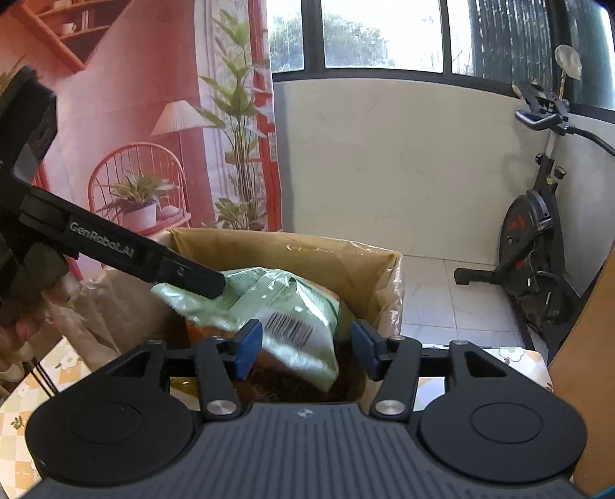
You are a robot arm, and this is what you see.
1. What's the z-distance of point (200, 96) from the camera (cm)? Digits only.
97.4
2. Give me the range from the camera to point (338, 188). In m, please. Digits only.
1.553
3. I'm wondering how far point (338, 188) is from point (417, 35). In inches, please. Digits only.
40.1
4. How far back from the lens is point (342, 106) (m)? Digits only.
1.332
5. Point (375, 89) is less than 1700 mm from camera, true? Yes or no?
yes
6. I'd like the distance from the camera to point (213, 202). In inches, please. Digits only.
47.1
